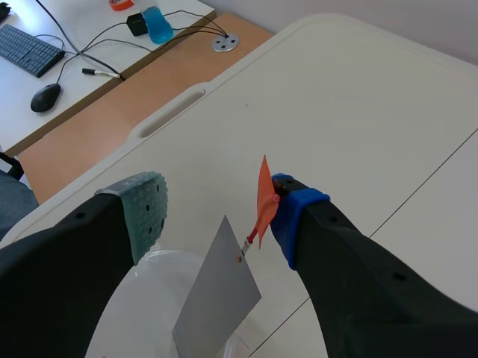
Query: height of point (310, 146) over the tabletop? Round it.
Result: about 0cm
